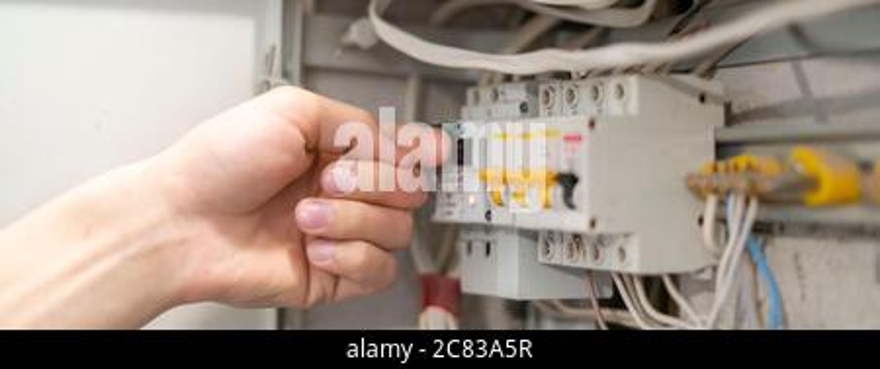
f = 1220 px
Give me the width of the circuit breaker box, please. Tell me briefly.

Close to 89 millimeters.

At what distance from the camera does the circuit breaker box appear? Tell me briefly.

The camera is 481 millimeters from the circuit breaker box.

